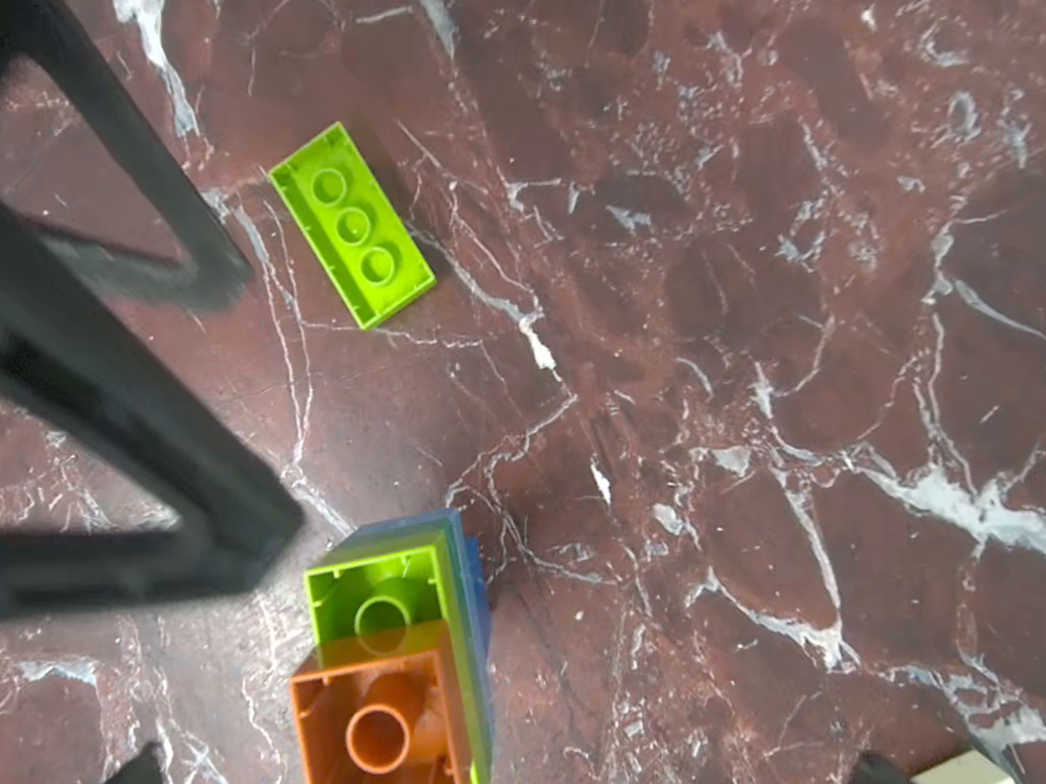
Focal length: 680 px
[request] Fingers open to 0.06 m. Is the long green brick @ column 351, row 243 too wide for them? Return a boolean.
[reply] false
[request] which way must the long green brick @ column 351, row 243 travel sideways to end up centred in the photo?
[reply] right
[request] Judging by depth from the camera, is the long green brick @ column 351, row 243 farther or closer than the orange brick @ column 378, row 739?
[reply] farther
